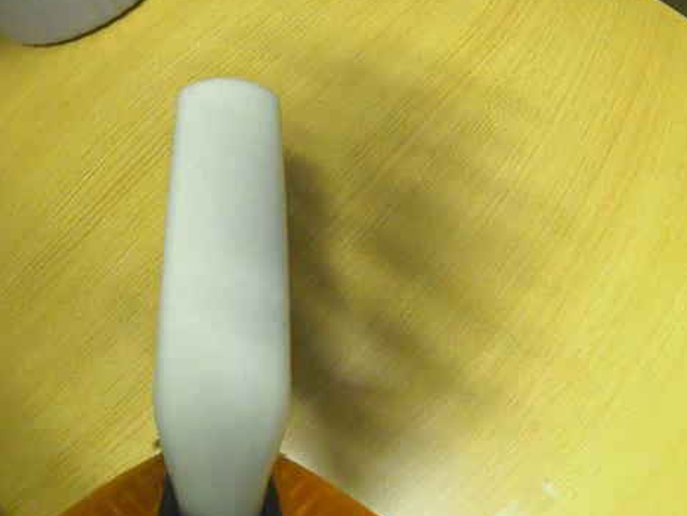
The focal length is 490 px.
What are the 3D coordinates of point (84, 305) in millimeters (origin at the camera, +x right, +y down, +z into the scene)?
(-123, 26, 201)

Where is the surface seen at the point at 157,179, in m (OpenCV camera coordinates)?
(-0.090, -0.044, 0.215)

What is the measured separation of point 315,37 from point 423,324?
0.175 meters

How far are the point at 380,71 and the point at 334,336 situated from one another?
15.0 centimetres

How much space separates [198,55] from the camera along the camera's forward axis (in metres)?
0.233

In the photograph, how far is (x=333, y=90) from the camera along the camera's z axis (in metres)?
0.224

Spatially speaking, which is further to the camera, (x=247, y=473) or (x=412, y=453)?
(x=412, y=453)

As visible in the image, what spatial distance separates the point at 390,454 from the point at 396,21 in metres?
0.247

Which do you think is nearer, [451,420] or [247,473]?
[247,473]

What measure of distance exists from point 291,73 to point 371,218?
0.096m

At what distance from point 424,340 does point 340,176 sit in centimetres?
9.0

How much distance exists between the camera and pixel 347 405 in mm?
191

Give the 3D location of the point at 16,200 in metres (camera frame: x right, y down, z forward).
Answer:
(-0.177, -0.038, 0.213)

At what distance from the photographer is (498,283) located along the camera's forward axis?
203mm

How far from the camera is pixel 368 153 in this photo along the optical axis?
0.711 feet

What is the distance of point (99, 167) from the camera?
216 millimetres

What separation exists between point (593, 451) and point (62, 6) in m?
0.404

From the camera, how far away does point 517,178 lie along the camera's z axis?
21.4 centimetres

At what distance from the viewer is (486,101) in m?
0.224

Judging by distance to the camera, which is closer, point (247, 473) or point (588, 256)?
point (247, 473)

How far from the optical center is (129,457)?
0.602 ft
